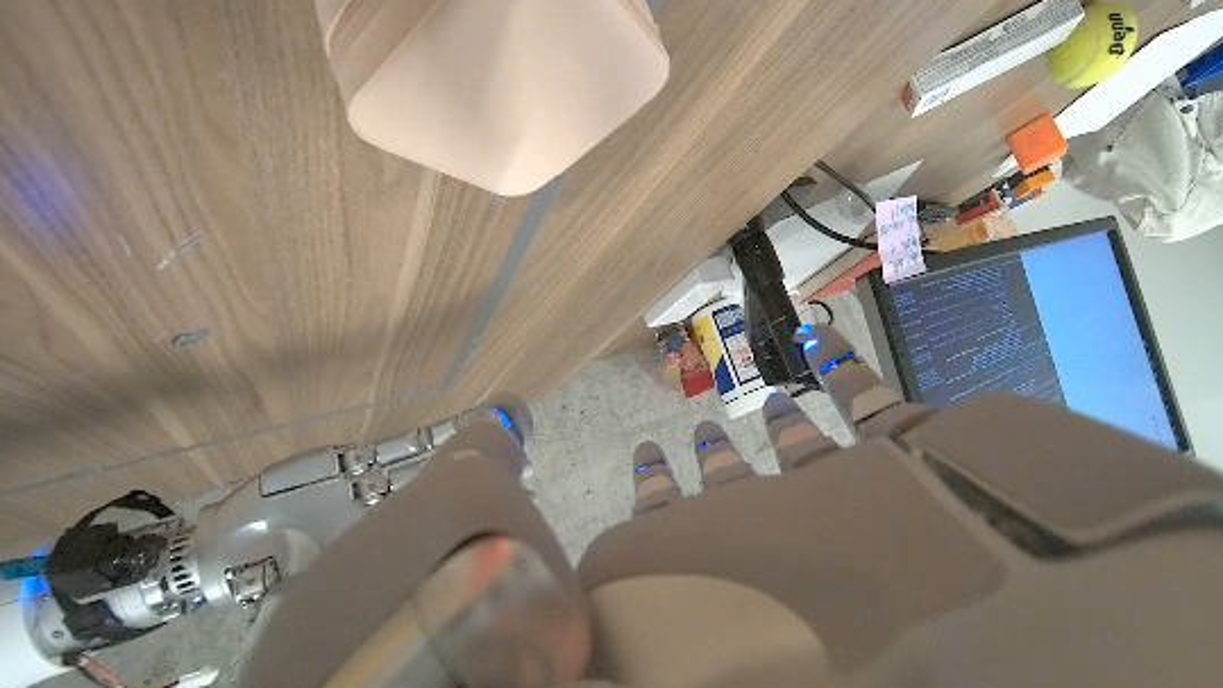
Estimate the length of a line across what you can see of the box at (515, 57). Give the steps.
Physical size ~ 12.1 cm
Opposite edges: (327, 57), (668, 57)
Size in pixels = 668 - 327 = 341 px
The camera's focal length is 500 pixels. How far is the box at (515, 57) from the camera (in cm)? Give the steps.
Distance = focal length * physical size / size in pixels = 500 * 12.1 / 341 = 17.7 cm
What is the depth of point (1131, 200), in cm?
101.0
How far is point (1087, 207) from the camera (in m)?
1.70
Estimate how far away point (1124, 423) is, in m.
0.71
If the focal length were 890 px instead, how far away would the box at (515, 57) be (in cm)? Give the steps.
Distance = focal length * physical size / size in pixels = 890 * 12.1 / 341 = 31.6 cm
